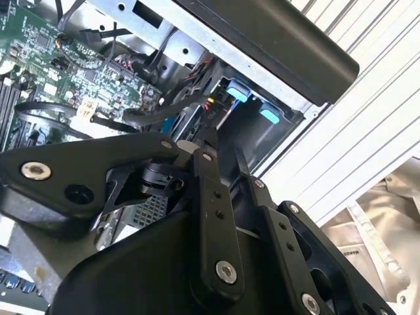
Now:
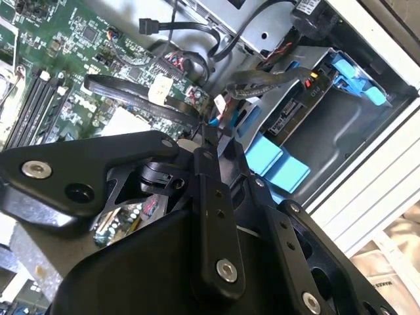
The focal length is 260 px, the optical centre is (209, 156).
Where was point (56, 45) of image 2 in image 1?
[14, 52]
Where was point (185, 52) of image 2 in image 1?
[133, 54]
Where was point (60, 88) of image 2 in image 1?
[22, 92]
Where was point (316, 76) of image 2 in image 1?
[213, 101]
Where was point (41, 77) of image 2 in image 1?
[4, 82]
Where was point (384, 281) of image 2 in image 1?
[352, 250]
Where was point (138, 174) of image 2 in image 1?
on the gripper
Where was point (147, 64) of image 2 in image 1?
[100, 67]
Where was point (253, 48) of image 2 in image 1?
[177, 62]
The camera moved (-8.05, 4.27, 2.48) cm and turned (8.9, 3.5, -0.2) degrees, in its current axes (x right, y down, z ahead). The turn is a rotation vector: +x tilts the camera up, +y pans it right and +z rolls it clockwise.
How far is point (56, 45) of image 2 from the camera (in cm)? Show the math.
In image 1: (14, 52)
Lens distortion: small
Without the rotation = (14, 52) rotated by (-8.9, -3.5, 0.2) degrees = (-1, 92)
Disparity in x = -1 - 56 = -57 px
Pixels from centre = -1 - 209 = -210 px
Depth = (focal length * move right - pixels from centre * move ahead) / disparity = (260 * (-8.05) - (-210) * 2.48) / (-57) = (-2093 - (-520.8)) / (-57) = -1572.2 / (-57) = 27.6 cm
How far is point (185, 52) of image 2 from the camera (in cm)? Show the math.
In image 1: (133, 54)
Lens distortion: small
Without the rotation = (133, 54) rotated by (-8.9, -3.5, 0.2) degrees = (120, 97)
Disparity in x = 120 - 185 = -65 px
Pixels from centre = 120 - 209 = -89 px
Depth = (focal length * move right - pixels from centre * move ahead) / disparity = (260 * (-8.05) - (-89) * 2.48) / (-65) = (-2093 - (-220.72)) / (-65) = -1872.28 / (-65) = 28.8 cm
